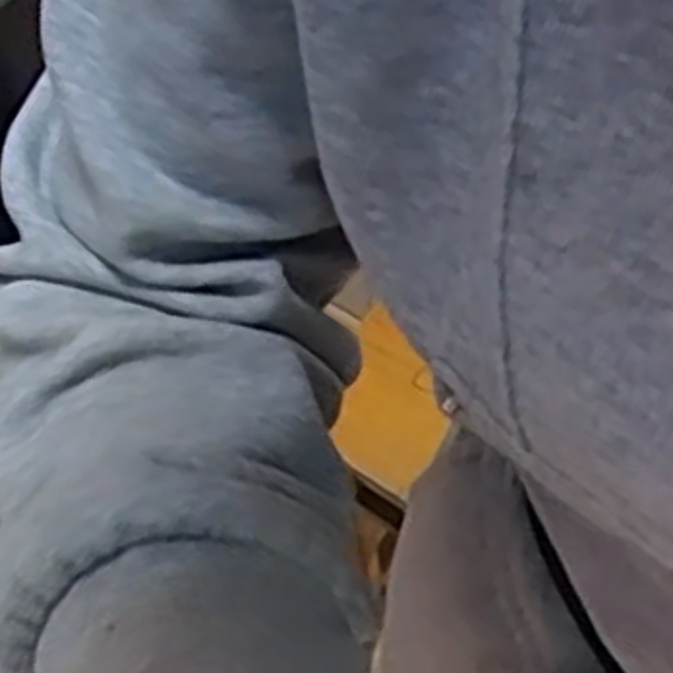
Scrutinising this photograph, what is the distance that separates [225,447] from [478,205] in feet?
0.299

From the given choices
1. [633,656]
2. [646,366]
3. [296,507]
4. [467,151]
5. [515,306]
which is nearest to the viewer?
[646,366]

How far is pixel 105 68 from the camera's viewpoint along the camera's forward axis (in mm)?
297

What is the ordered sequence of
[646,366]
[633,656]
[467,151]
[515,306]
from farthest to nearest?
[633,656] > [467,151] > [515,306] > [646,366]

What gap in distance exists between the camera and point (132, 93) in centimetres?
29.0

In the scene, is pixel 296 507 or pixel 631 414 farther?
pixel 296 507

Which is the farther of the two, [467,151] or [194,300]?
[194,300]

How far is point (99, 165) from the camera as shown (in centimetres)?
29.2

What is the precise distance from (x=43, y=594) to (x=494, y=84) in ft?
0.446

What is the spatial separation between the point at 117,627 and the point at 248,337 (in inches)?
3.99

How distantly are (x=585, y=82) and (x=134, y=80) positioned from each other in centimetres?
13.7

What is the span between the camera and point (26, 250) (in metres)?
0.320

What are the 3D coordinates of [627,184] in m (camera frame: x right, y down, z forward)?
(0.046, -0.024, 0.181)

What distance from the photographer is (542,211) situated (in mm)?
191

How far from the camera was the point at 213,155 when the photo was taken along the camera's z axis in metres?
0.284

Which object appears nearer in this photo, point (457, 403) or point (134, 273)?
point (457, 403)

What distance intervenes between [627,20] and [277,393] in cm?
15.6

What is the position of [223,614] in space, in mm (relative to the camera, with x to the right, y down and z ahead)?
(-21, 53, 230)

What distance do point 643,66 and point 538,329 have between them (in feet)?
0.152

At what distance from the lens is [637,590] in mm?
290

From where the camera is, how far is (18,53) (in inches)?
49.37

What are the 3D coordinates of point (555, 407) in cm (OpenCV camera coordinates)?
(3.6, 1.2, 19.3)

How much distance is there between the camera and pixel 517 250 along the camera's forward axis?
196mm
